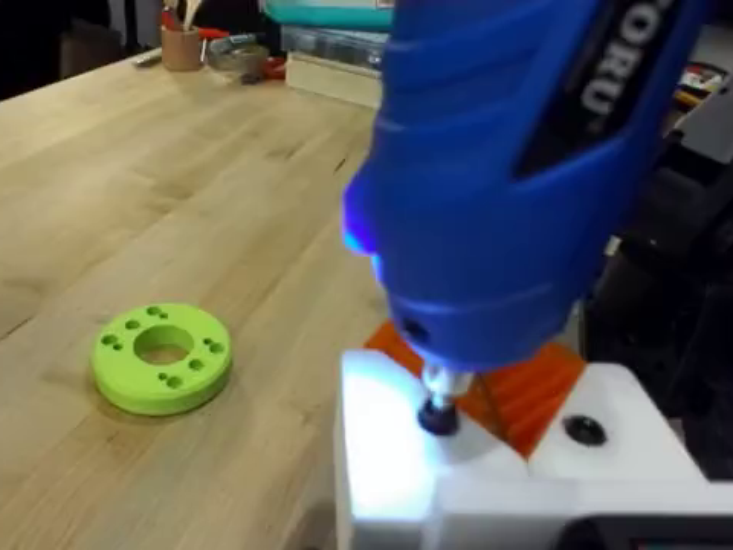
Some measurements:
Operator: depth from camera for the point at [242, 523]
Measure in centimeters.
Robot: 29 centimeters from the camera.
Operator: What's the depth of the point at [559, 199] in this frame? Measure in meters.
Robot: Somewhere near 0.08 meters.
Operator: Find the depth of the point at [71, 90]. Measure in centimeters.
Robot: About 68 centimeters.
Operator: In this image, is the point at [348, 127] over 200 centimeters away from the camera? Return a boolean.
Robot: False
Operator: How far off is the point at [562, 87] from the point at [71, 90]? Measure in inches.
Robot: 30 inches or so.
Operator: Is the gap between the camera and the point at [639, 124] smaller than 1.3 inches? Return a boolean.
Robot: False
